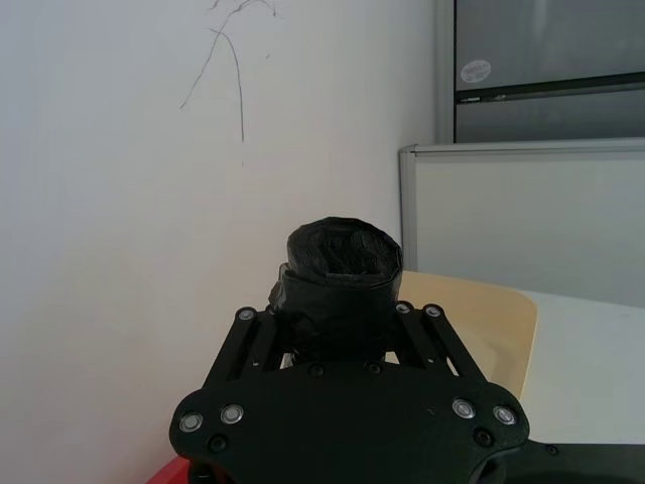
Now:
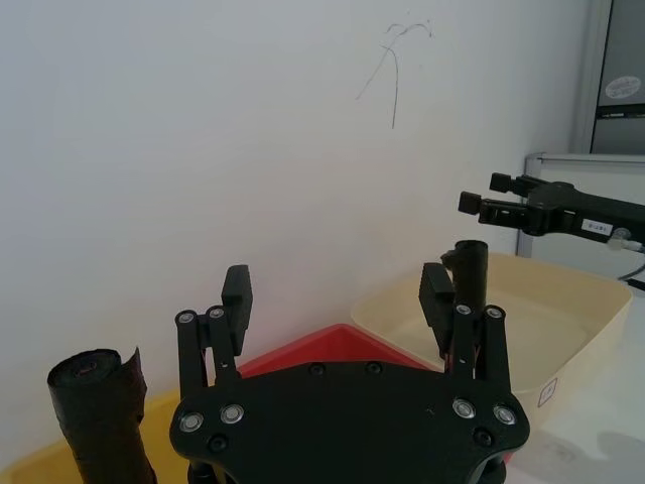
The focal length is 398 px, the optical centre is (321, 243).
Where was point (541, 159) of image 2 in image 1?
[415, 152]
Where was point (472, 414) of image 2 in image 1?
on the gripper
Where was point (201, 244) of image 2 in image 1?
out of view
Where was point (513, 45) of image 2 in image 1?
[371, 28]
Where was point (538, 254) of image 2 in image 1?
[426, 255]
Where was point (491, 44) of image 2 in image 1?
[347, 26]
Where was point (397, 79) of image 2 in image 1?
[238, 73]
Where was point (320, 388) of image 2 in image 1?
on the gripper
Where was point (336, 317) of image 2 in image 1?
hidden
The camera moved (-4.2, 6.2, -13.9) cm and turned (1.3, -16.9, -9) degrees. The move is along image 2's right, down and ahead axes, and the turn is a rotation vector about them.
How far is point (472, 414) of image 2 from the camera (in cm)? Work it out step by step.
Same point in image 1: it moves with the camera, so can't triangulate
Depth by eye ≈ 10.9 cm
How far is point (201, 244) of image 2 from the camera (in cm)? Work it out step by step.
Same point in image 1: out of view, so can't triangulate
Depth by eye ≈ 41.7 cm
